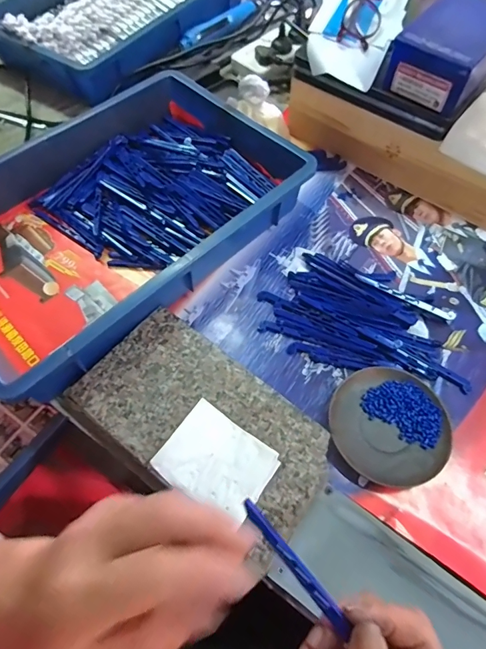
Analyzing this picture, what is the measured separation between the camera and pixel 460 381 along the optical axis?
1.436 ft

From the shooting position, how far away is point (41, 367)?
36.4cm

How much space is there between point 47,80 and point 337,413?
71.1 cm

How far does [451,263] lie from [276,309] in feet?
0.77

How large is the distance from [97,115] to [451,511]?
0.63m

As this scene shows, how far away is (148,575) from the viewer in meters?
0.17

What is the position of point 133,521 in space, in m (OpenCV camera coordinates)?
(-0.048, 0.086, 0.181)

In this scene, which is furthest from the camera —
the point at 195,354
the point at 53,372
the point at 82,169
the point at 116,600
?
the point at 82,169

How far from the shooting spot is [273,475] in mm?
368

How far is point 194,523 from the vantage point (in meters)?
0.18

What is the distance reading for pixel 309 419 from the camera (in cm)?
39.6

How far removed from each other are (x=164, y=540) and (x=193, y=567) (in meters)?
0.02

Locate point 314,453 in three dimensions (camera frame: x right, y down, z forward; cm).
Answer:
(6.6, 11.9, 38.2)

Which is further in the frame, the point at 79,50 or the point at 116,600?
the point at 79,50

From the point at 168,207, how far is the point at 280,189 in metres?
0.15

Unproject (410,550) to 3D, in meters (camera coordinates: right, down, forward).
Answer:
(0.146, 0.197, 0.361)

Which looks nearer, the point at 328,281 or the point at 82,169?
the point at 328,281

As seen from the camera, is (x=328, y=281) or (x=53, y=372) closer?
(x=53, y=372)

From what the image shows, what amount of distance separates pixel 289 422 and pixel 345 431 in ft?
0.19

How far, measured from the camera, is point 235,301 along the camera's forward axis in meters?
0.49

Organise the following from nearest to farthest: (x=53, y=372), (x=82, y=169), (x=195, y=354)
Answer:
(x=53, y=372) < (x=195, y=354) < (x=82, y=169)

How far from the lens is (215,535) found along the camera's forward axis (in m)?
0.18

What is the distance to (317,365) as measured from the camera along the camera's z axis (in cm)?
44.8
